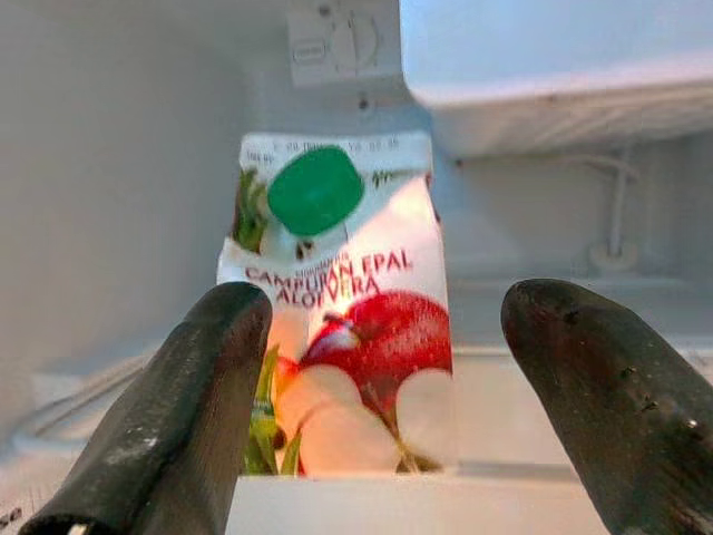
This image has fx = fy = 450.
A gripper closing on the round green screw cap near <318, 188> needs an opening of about 3 cm.
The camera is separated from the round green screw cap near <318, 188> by 14 cm.
